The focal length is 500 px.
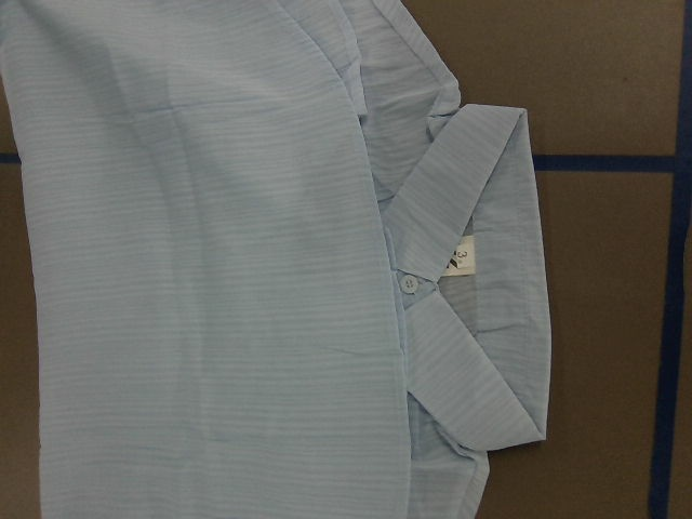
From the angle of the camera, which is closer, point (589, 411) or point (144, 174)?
point (589, 411)

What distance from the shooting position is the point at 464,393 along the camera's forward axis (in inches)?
12.21

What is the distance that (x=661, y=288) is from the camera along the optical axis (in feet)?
0.929

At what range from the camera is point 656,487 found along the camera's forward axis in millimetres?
274

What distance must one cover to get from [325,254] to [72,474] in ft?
0.828

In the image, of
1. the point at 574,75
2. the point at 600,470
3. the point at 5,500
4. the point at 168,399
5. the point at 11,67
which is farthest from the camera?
the point at 5,500

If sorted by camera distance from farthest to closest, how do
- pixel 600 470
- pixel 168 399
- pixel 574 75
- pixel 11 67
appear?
pixel 11 67 > pixel 168 399 > pixel 574 75 > pixel 600 470

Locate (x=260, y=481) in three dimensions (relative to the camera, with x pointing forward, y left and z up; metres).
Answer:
(0.335, 0.059, -0.150)

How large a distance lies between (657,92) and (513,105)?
0.081 m

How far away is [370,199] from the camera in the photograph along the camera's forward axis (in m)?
0.338

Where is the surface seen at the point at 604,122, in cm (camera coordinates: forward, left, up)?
(30.2, -15.6, 8.2)

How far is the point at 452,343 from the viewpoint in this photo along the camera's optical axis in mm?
316

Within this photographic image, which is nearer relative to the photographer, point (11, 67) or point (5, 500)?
point (11, 67)

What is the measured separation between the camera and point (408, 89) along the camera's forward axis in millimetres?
339

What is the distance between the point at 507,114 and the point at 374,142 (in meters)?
0.088

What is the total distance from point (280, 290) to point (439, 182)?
131 mm

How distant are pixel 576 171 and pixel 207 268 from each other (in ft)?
0.835

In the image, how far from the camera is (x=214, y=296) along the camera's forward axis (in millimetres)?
357

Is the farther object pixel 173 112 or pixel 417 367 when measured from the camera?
pixel 173 112

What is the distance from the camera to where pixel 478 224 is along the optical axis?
0.317 metres

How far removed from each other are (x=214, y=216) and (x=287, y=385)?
13.0 cm

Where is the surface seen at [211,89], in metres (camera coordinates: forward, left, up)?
(0.362, 0.098, 0.122)

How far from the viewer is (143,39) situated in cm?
37.2
